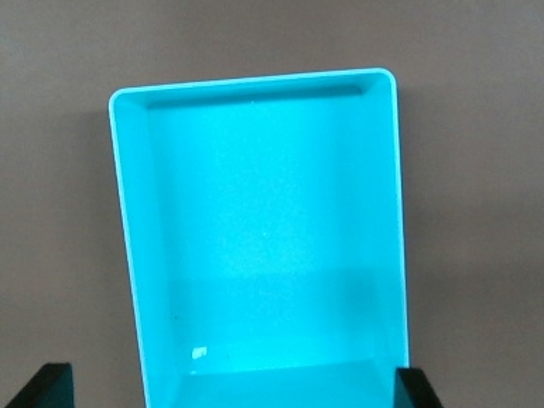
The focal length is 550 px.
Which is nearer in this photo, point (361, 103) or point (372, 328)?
point (361, 103)

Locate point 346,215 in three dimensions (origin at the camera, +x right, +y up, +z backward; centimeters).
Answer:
(7.8, -1.1, -57.1)

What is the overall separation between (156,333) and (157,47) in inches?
11.03

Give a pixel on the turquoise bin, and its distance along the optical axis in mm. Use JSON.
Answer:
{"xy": [259, 250], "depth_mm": 577}

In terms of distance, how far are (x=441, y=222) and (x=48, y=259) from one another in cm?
41.4

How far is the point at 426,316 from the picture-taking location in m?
0.591

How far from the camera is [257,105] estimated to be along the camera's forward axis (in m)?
0.552

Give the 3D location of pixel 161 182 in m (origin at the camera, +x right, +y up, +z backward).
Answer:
(-0.113, 0.022, -0.562)

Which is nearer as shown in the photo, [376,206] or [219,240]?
[376,206]

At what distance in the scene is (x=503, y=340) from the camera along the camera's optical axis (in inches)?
23.50

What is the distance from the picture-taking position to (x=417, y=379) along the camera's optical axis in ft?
0.458

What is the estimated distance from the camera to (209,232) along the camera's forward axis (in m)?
0.573

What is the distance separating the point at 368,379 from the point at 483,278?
0.163 m

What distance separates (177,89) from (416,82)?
243mm

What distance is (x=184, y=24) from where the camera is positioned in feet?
1.759

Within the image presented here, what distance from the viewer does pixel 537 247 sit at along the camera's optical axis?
22.81 inches

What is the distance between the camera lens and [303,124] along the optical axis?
555 mm

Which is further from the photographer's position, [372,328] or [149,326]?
[372,328]
